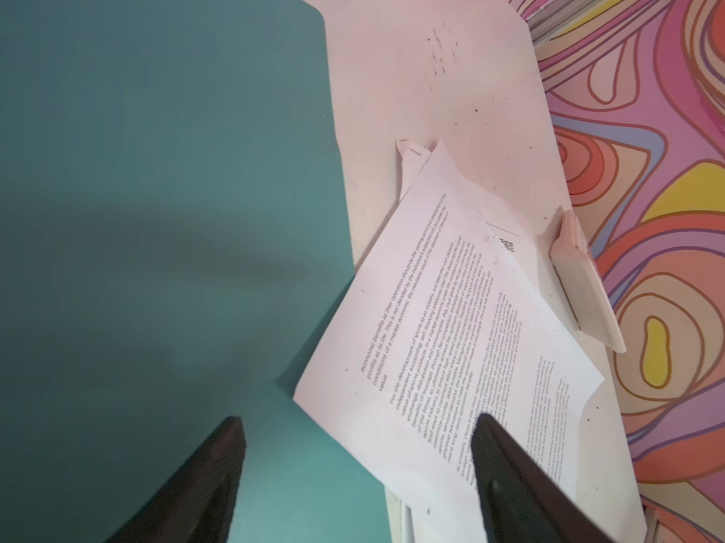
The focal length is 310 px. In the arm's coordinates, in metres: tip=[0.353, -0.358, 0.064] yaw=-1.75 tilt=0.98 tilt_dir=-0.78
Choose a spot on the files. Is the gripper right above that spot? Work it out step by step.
Files: at (436, 323)
Where the gripper would land: (275, 418)
Gap right in the picture ≈ 0.112 m
Gap up in the picture ≈ 0.042 m
Picture right, in the arm's axes = (cos(yaw), sin(yaw)) = (cos(-1.75), sin(-1.75)) = (-0.178, -0.984)
Picture up, in the arm's axes = (-sin(yaw), cos(yaw)) = (0.984, -0.178)
Move = gap right × picture right + gap up × picture up = 0.112 × (-0.178, -0.984) + 0.042 × (0.984, -0.178) = (0.021, -0.118) m
Target = tip + move = (0.353, -0.358) + (0.021, -0.118) = (0.374, -0.476) m
Distance to move = √(0.021² + (-0.118)²) = 0.120 m
Lined up (within 0.02 m)? 0.120 ≥ 0.02, so no
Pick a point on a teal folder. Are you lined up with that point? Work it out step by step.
Teal folder: at (96, 177)
Where the gripper would land: (275, 418)
Gap right in the picture ≈ -0.071 m
Gap up in the picture ≈ 0.077 m
Picture right, in the arm's axes = (cos(yaw), sin(yaw)) = (cos(-1.75), sin(-1.75)) = (-0.178, -0.984)
Picture up, in the arm's axes = (-sin(yaw), cos(yaw)) = (0.984, -0.178)
Move = gap right × picture right + gap up × picture up = -0.071 × (-0.178, -0.984) + 0.077 × (0.984, -0.178) = (0.088, 0.056) m
Target = tip + move = (0.353, -0.358) + (0.088, 0.056) = (0.441, -0.302) m
Distance to move = √(0.088² + 0.056²) = 0.104 m
Lined up (within 0.02 m)? 0.104 ≥ 0.02, so no
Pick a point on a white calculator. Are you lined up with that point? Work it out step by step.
White calculator: at (586, 283)
Where the gripper would land: (275, 418)
Gap right in the picture ≈ 0.328 m
Gap up in the picture ≈ 0.089 m
Picture right, in the arm's axes = (cos(yaw), sin(yaw)) = (cos(-1.75), sin(-1.75)) = (-0.178, -0.984)
Picture up, in the arm's axes = (-sin(yaw), cos(yaw)) = (0.984, -0.178)
Move = gap right × picture right + gap up × picture up = 0.328 × (-0.178, -0.984) + 0.089 × (0.984, -0.178) = (0.029, -0.339) m
Target = tip + move = (0.353, -0.358) + (0.029, -0.339) = (0.382, -0.697) m
Distance to move = √(0.029² + (-0.339)²) = 0.340 m
Lined up (within 0.02 m)? 0.340 ≥ 0.02, so no
